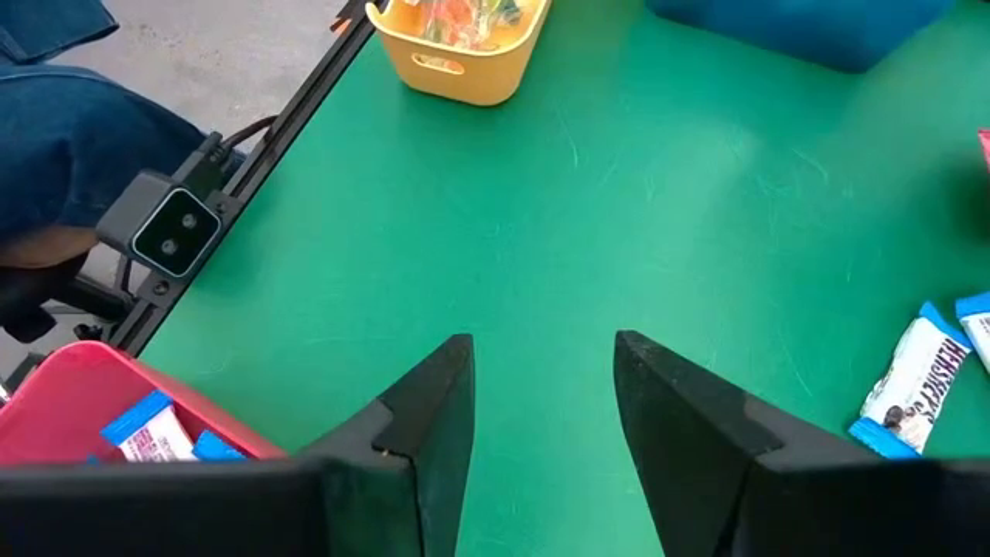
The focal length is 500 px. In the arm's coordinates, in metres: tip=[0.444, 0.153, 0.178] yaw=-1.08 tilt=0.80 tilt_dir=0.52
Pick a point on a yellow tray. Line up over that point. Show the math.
Yellow tray: pixel (463, 45)
Where the gripper would land: (521, 450)
Offset right in the image ~ -0.033 m
Offset up in the image ~ 0.238 m
Image right, in the arm's axes = (cos(yaw), sin(yaw)) = (cos(-1.08), sin(-1.08)) = (0.471, -0.882)
Image up, in the arm's axes = (-sin(yaw), cos(yaw)) = (0.882, 0.471)
Move = offset right * image right + offset up * image up = -0.033 * (0.471, -0.882) + 0.238 * (0.882, 0.471) = (0.194, 0.141) m
Target = tip + move = (0.444, 0.153) + (0.194, 0.141) = (0.638, 0.294) m
Distance to move = sqrt(0.194**2 + 0.141**2) = 0.240 m
Lined up before moving (within 0.02 m)? 0.240 >= 0.02, so no
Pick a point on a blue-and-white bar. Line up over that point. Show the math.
Blue-and-white bar: pixel (913, 379)
Where the gripper would land: (521, 450)
Offset right in the image ~ 0.209 m
Offset up in the image ~ 0.033 m
Image right, in the arm's axes = (cos(yaw), sin(yaw)) = (cos(-1.08), sin(-1.08)) = (0.471, -0.882)
Image up, in the arm's axes = (-sin(yaw), cos(yaw)) = (0.882, 0.471)
Move = offset right * image right + offset up * image up = 0.209 * (0.471, -0.882) + 0.033 * (0.882, 0.471) = (0.128, -0.169) m
Target = tip + move = (0.444, 0.153) + (0.128, -0.169) = (0.572, -0.016) m
Distance to move = sqrt(0.128**2 + (-0.169)**2) = 0.212 m
Lined up before moving (within 0.02 m)? 0.212 >= 0.02, so no
